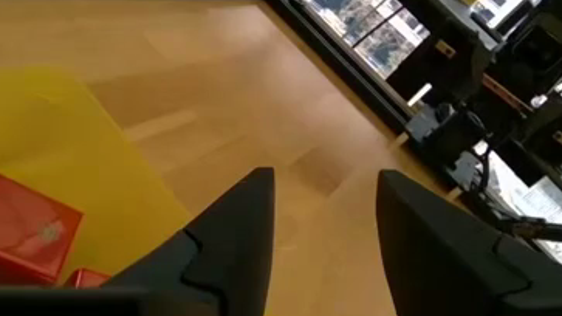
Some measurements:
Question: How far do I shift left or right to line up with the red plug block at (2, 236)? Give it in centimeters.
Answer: Left by 13.4 cm

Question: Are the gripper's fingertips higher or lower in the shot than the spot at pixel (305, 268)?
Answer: Higher

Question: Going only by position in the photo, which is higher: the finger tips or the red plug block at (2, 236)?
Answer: The finger tips

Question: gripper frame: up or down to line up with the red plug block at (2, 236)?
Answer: Down

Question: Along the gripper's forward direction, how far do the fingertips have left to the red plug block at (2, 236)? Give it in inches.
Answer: 3.7 in

